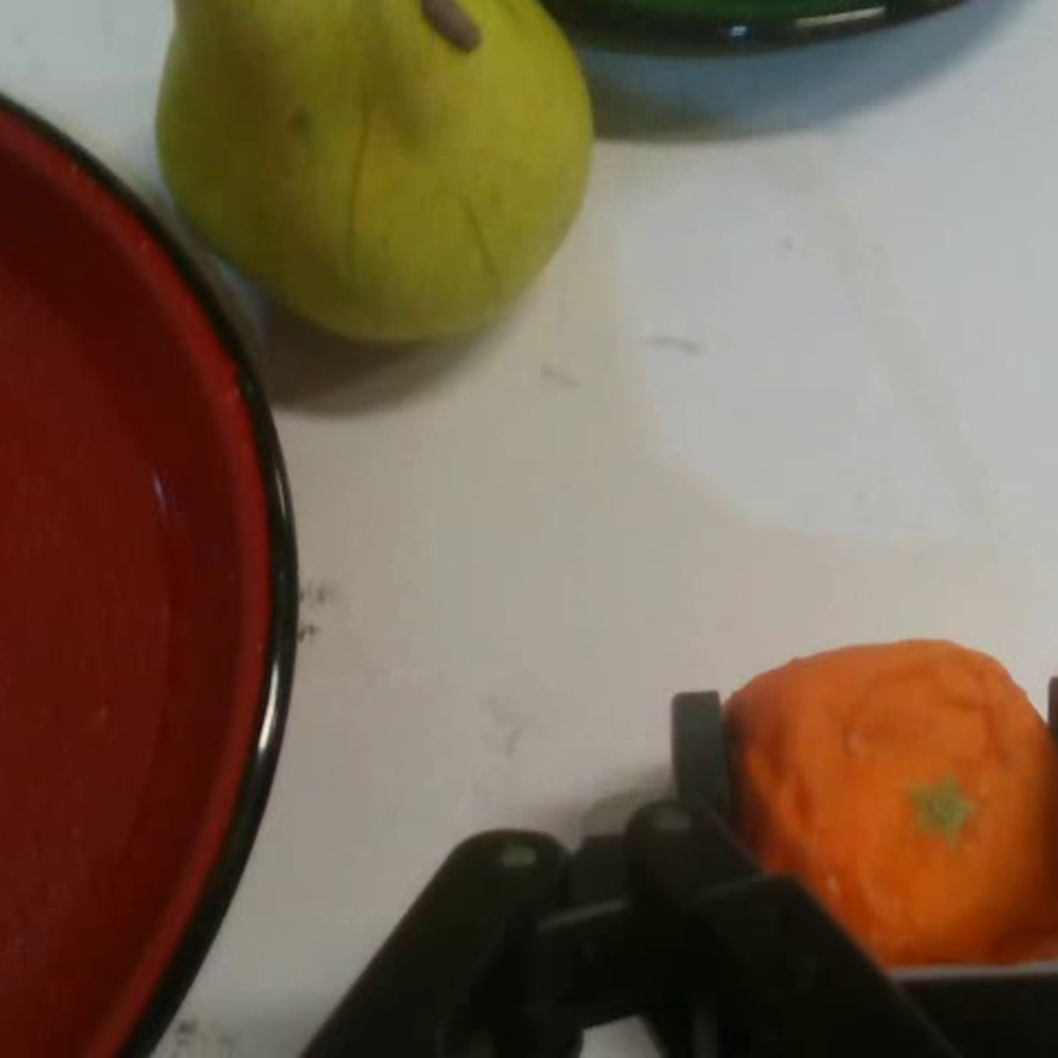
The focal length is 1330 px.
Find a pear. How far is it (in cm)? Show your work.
Pixel: (378, 155)
Edges: (164, 170), (587, 170)
Size in pixels = 587 - 164 = 423 px
True size ≈ 7.4 cm
Distance from the camera = focal length * true size / size in pixels = 1330 * 7.4 / 423 = 23.3 cm
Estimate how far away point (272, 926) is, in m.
0.232
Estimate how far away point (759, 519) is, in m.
0.266
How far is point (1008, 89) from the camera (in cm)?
30.7
